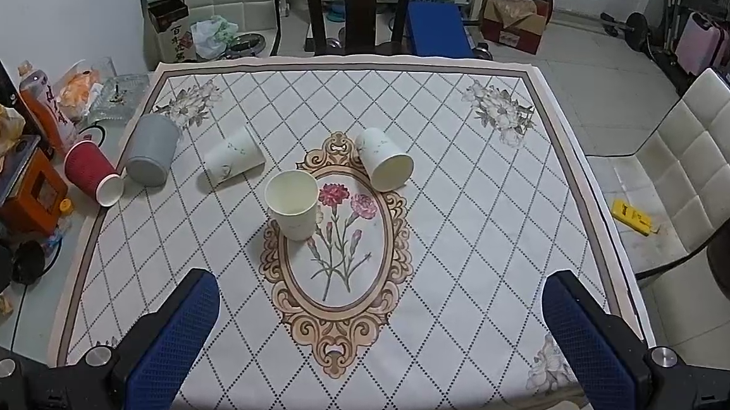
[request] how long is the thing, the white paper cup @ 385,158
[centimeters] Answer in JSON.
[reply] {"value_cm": 10.8}
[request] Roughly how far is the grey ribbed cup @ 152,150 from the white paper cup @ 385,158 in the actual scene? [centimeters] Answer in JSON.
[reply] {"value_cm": 38.3}
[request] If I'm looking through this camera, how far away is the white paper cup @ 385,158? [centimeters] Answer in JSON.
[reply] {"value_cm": 57.7}
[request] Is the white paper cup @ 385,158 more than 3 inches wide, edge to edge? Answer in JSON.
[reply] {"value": false}
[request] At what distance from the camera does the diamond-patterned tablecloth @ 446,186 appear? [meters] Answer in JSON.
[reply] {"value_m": 0.635}
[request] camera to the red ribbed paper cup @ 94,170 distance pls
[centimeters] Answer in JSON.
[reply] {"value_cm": 53.3}
